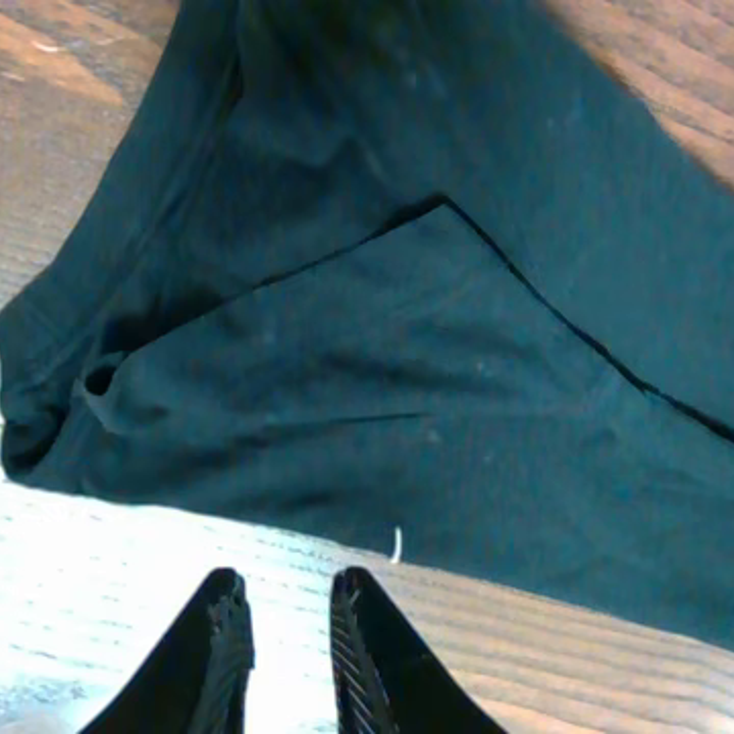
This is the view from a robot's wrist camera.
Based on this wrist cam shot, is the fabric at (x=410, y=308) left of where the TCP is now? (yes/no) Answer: No
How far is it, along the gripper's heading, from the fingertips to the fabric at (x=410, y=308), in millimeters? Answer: Something like 130 mm.
